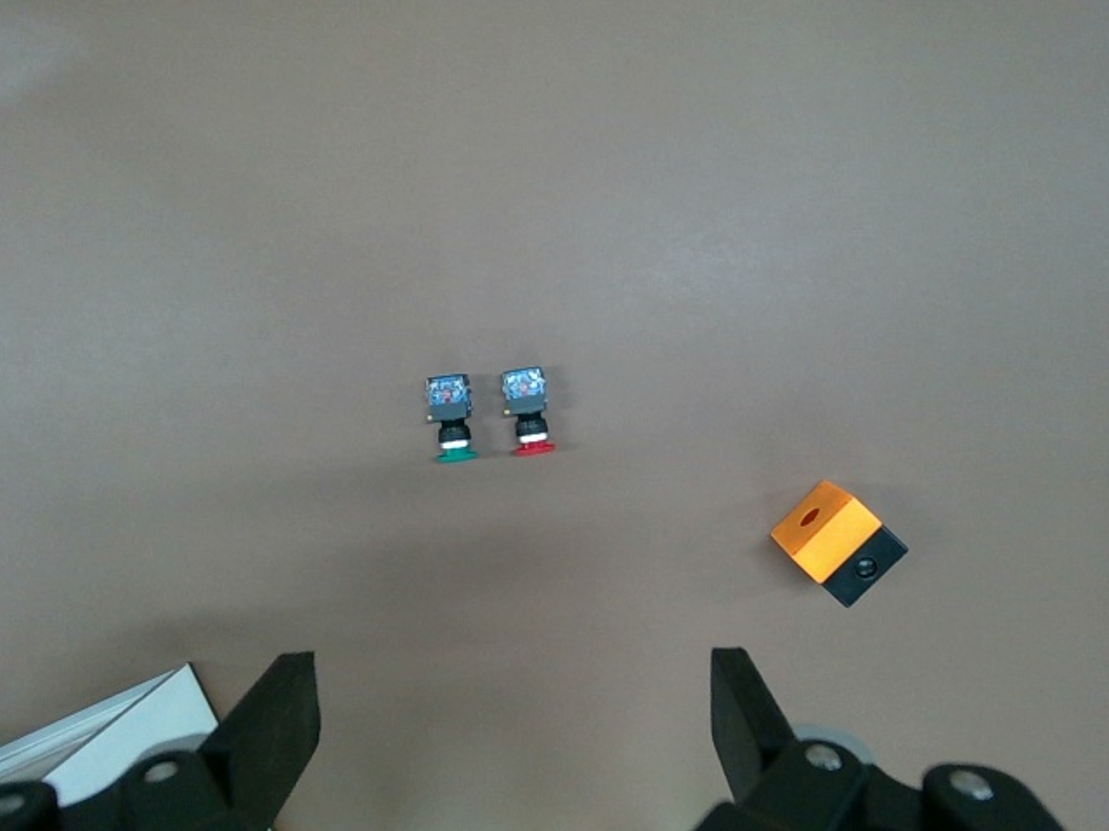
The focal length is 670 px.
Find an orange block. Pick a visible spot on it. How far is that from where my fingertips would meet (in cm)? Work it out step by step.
Where the fingertips would meet: at (514, 662), depth ≈ 16.4 cm
Orange block: at (825, 528), depth ≈ 54.9 cm
Ahead = object depth - fingertip depth = 54.9 - 16.4 = 38.5 cm
Right of the fingertips ≈ 23.0 cm
Down from the fingertips ≈ 3.1 cm
Distance = √(ahead² + right² + down²) = √(38.5² + 23.0² + 3.1²) = 45.0 cm
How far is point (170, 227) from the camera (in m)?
0.625
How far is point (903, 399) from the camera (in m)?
0.608
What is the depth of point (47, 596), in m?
0.673
